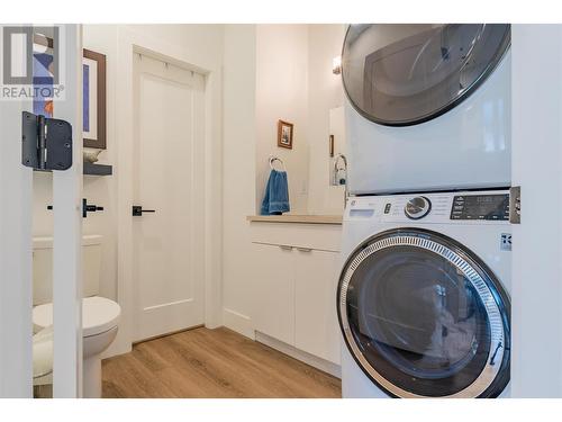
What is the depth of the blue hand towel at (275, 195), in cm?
217.4
